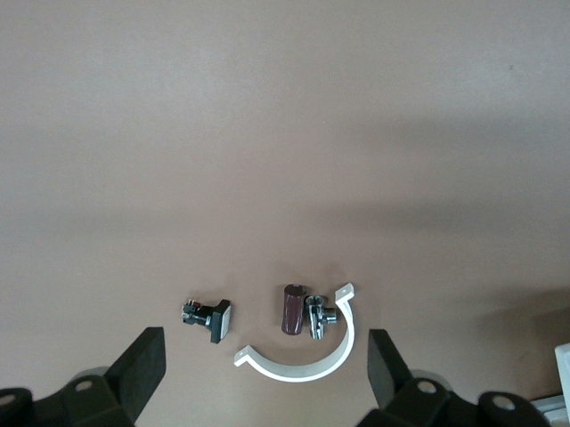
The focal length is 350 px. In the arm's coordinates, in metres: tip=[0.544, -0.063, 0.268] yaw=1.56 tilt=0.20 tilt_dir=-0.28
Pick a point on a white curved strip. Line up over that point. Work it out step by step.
White curved strip: at (313, 371)
Going straight down, the gripper lands at: (291, 206)
Gap right in the picture ≈ 0.028 m
Gap up in the picture ≈ -0.240 m
Picture right, in the arm's axes = (cos(yaw), sin(yaw)) = (cos(1.56), sin(1.56)) = (0.011, 1.000)
Picture up, in the arm's axes = (-sin(yaw), cos(yaw)) = (-1.000, 0.011)
Move = gap right × picture right + gap up × picture up = 0.028 × (0.011, 1.000) + (-0.240) × (-1.000, 0.011) = (0.240, 0.025) m
Goal = tip + move = (0.544, -0.063) + (0.240, 0.025) = (0.784, -0.038) m
Length of the move = √(0.240² + 0.025²) = 0.241 m
Lined up before the move (within 0.02 m)? 0.241 ≥ 0.02, so no
